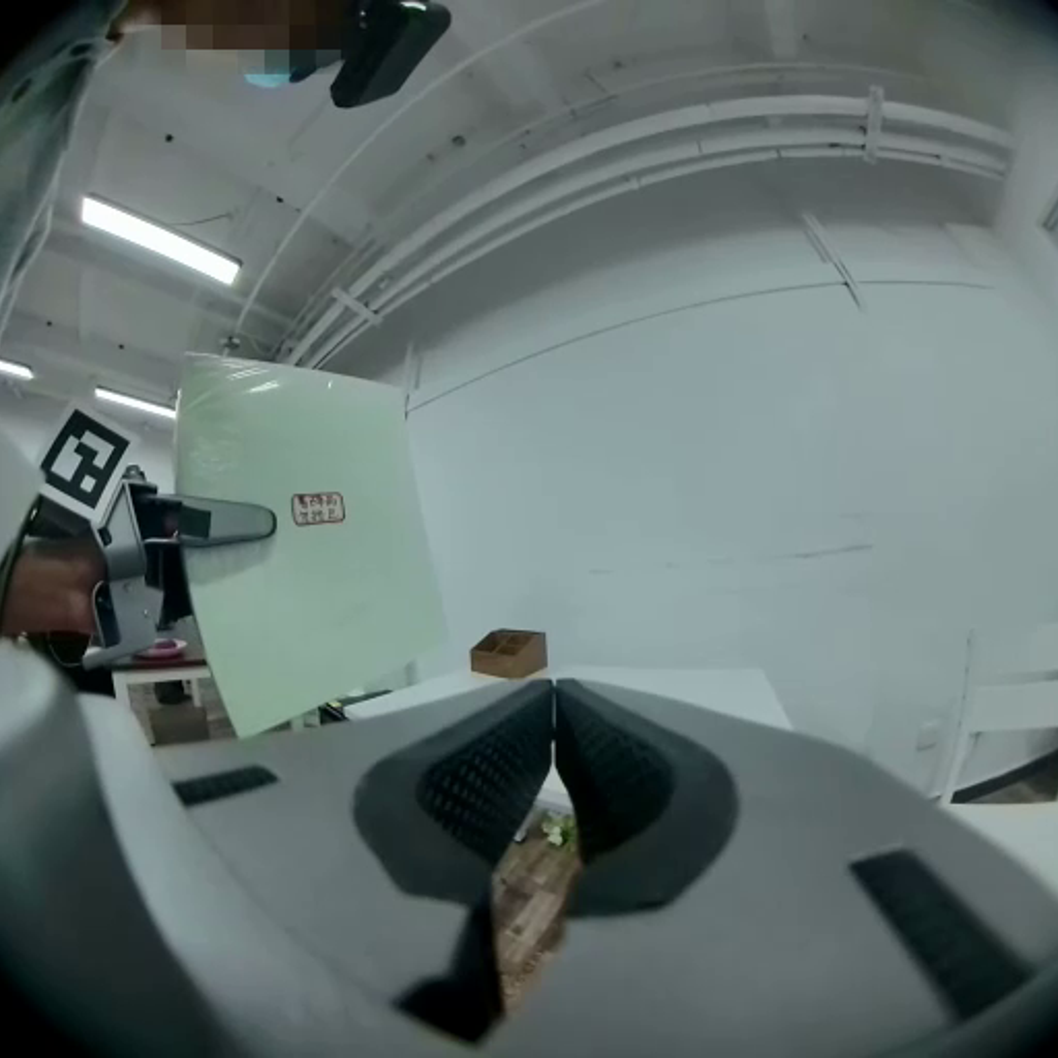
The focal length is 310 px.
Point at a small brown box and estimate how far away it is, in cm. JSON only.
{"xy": [511, 656], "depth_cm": 86.6}
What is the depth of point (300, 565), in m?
0.24
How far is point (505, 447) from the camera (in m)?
1.48
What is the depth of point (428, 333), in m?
1.98
